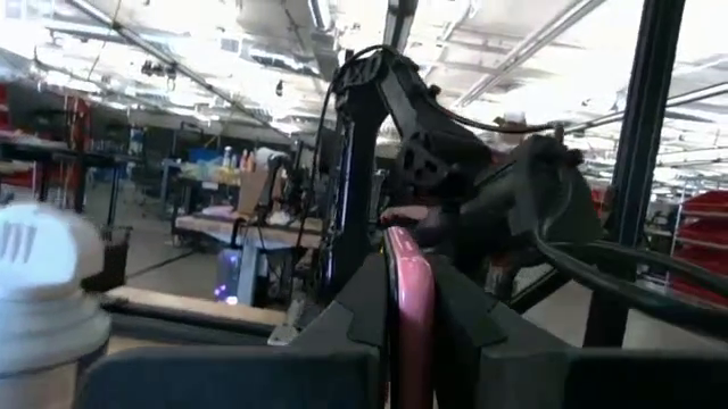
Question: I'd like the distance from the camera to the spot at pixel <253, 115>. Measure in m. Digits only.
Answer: 4.848

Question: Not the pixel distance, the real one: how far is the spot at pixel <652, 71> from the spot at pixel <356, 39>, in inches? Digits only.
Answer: 170.2

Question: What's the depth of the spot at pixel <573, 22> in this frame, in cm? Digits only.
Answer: 345.5

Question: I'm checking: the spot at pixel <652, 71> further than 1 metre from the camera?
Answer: no

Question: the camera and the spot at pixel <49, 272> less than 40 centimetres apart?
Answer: yes

